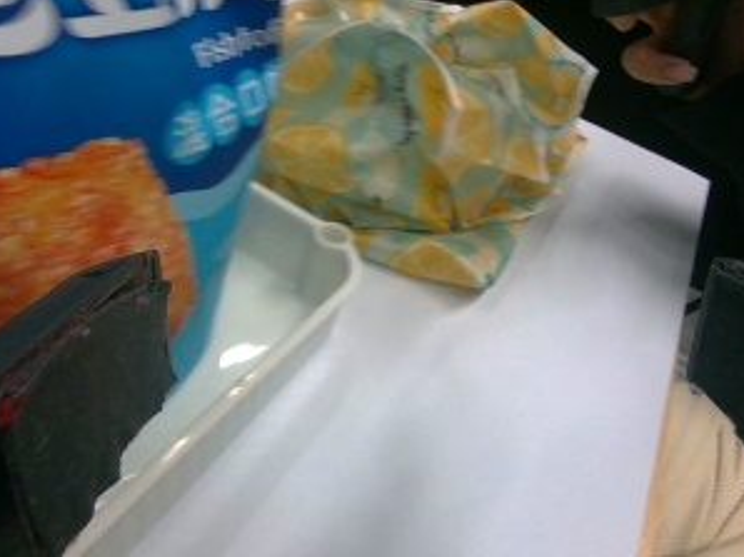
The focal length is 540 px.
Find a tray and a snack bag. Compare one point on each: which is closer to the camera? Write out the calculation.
Tray: at (293, 276), depth ≈ 24.9 cm
Snack bag: at (66, 76), depth ≈ 10.9 cm
Comparison: 10.9 < 24.9
Closer: snack bag
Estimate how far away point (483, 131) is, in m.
0.24
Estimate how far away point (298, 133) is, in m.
0.25
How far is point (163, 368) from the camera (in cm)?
8.6
